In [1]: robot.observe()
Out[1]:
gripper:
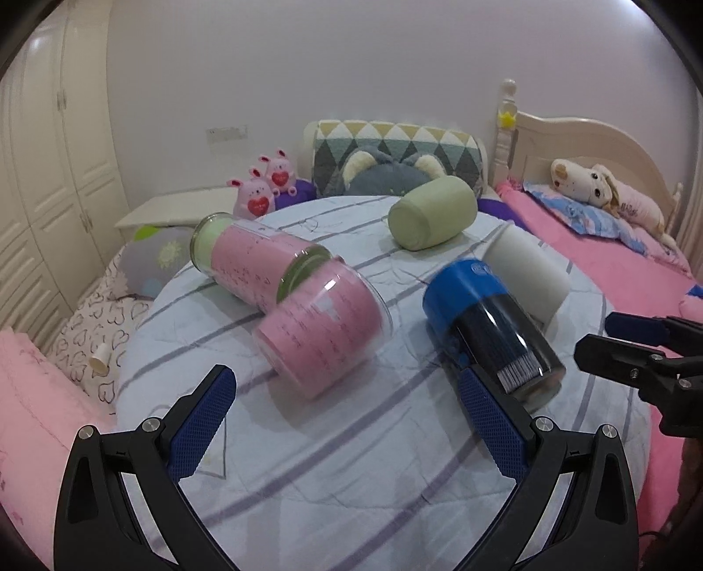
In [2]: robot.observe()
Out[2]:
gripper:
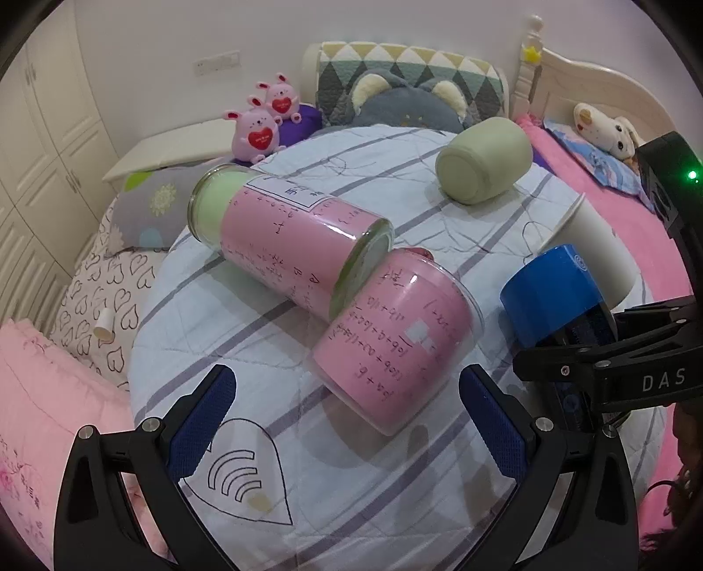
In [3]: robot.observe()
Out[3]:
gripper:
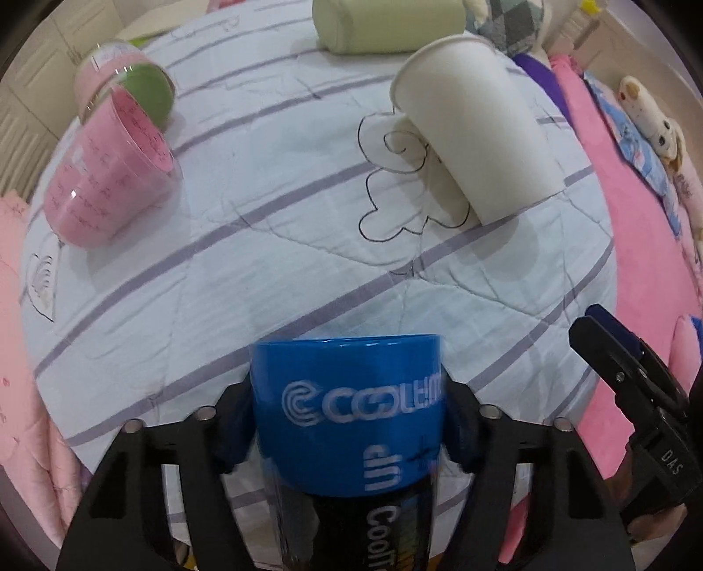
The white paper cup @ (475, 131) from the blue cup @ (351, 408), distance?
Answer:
4.6 inches
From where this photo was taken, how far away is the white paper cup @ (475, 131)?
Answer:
3.7 inches
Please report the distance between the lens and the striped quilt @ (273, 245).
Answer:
5.0 inches
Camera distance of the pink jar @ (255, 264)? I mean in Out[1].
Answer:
7.5 inches
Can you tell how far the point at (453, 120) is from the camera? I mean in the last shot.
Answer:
3.9 inches
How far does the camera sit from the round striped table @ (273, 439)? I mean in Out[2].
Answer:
5.0 inches
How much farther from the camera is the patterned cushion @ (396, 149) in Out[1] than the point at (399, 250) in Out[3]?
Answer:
30.8 inches
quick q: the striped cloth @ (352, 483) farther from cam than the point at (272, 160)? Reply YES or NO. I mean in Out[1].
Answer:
NO
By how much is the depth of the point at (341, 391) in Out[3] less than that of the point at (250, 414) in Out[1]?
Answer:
3.5 inches
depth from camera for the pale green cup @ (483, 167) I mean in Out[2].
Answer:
7.8 inches
